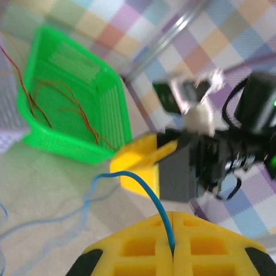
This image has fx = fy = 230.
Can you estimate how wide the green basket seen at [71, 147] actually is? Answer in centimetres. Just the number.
26.4
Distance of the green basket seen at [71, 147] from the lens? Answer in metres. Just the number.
0.456
